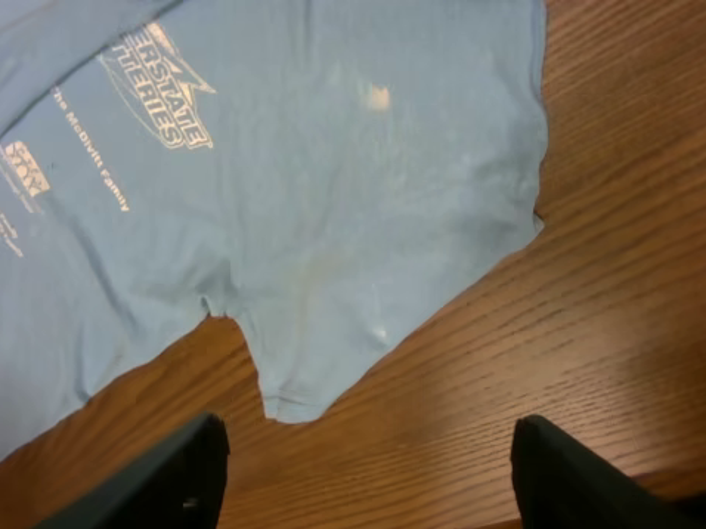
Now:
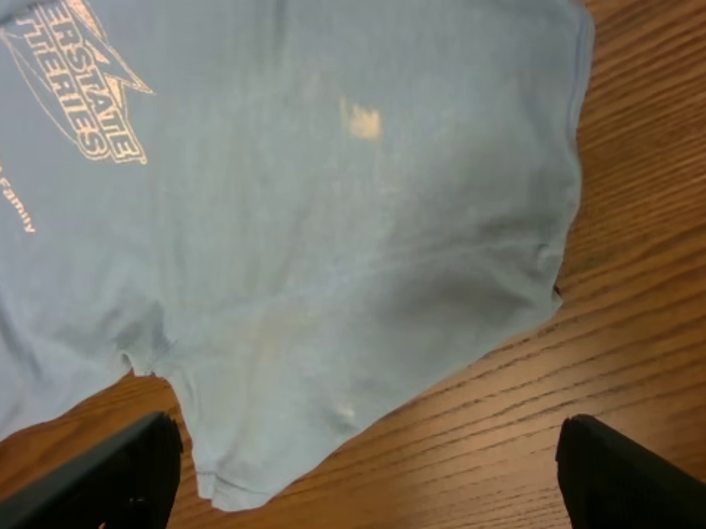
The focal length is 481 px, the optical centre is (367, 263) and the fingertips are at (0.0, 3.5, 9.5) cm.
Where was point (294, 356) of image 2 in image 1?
[335, 291]
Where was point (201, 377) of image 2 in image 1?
[263, 316]
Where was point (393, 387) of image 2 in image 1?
[414, 308]
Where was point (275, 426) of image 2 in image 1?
[323, 350]
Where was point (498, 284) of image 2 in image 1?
[490, 214]
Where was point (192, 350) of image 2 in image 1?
[255, 293]
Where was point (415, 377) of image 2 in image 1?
[431, 298]
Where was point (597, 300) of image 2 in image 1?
[572, 222]
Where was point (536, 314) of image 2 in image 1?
[522, 235]
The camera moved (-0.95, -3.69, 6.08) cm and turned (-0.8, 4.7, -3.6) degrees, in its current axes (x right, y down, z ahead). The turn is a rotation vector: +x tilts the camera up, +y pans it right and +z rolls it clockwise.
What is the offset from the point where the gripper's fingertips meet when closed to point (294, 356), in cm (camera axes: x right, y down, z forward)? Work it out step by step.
Same point in image 1: (335, 291)
Lens distortion: small
With the camera's turn undone = (335, 291) rotated by (0.8, -4.7, 3.6) degrees = (294, 281)
Shift in y = 281 - 356 = -75 px
Pixels from centre = 281 - 263 = 18 px
Depth = (focal length * move down - pixels from centre * move ahead) / shift = (481 * (-3.69) - 18 * 6.08) / (-75) = (-1774.89 - 109.44) / (-75) = -1884.33 / (-75) = 25.1 cm
Right of the camera = (x - centre x) * depth / focal length = (294 - 367) * 25.1 / 481 = -3.8 cm
Down from the camera = (y - centre y) * depth / focal length = (356 - 263) * 25.1 / 481 = 4.9 cm
From the fingertips = (right, down, depth) - fingertips = (-3.8, 4.9, 25.1) - (0.0, 3.5, 9.5) = (-3.8, 1.4, 15.6) cm
Would closing now pinch that exact spot? no
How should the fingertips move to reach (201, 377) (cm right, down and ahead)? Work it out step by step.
Same point in image 1: (263, 316)
Lens distortion: small
With the camera's turn undone = (263, 316) rotated by (0.8, -4.7, 3.6) degrees = (218, 302)
Shift in y = 302 - 377 = -75 px
Pixels from centre = 302 - 263 = 39 px
Depth = (focal length * move down - pixels from centre * move ahead) / shift = (481 * (-3.69) - 39 * 6.08) / (-75) = (-1774.89 - 237.12) / (-75) = -2012.01 / (-75) = 26.8 cm
Right of the camera = (x - centre x) * depth / focal length = (201 - 367) * 26.8 / 481 = -9.2 cm
Down from the camera = (y - centre y) * depth / focal length = (377 - 263) * 26.8 / 481 = 6.4 cm
From the fingertips = (right, down, depth) - fingertips = (-9.2, 6.4, 26.8) - (0.0, 3.5, 9.5) = (-9.2, 2.9, 17.3) cm
Would closing now pinch that exact spot? no
